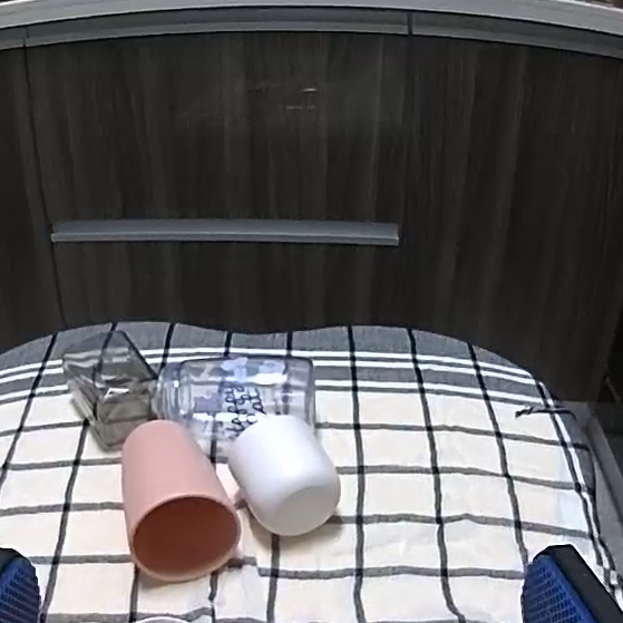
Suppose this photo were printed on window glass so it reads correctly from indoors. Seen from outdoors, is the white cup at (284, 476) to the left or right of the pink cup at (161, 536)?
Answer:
left
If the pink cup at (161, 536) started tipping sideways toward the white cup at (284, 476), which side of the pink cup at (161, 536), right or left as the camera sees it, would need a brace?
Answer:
right
